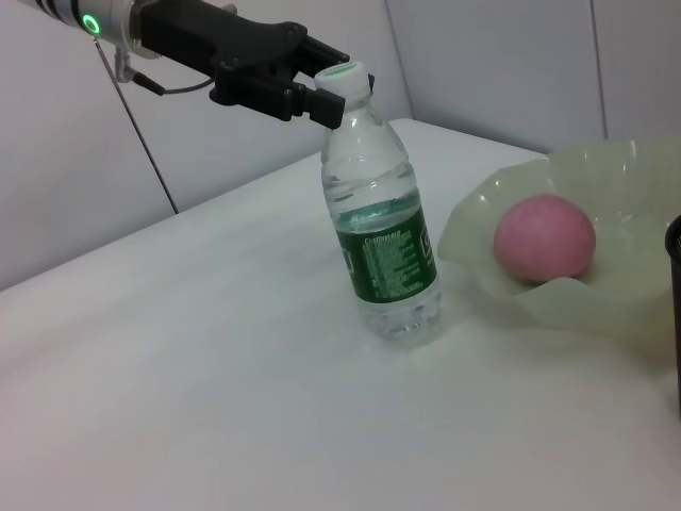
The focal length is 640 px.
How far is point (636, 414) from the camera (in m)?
0.342
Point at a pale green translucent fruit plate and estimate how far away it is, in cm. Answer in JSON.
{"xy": [625, 183], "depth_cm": 48.9}
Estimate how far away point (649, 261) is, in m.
0.445
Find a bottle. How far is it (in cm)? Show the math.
Pixel: (372, 196)
Opposite edges: (339, 64), (409, 344)
Apparent size = sqrt((409 - 339)**2 + (344 - 64)**2) = 289 px
Physical size ~ 18.7 cm
Depth = focal length * physical size / apparent size = 640 * 18.7 / 289 = 41.4 cm
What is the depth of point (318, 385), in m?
0.440
